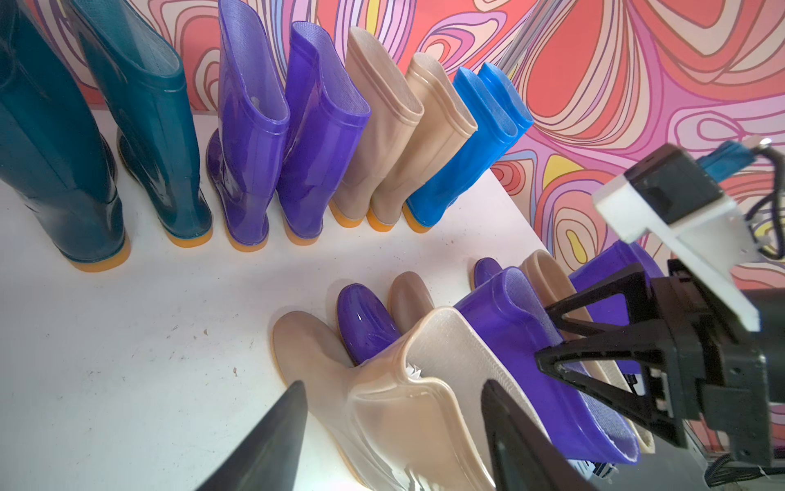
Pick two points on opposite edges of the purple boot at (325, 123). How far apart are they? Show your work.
True span ≈ 26.9 cm
Opposite edges: (315, 240), (332, 45)
Span in pixels = √((332 − 315)² + (240 − 45)²) = 196 px
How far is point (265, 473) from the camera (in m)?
0.069
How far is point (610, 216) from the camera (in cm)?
16.4
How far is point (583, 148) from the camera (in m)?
0.708
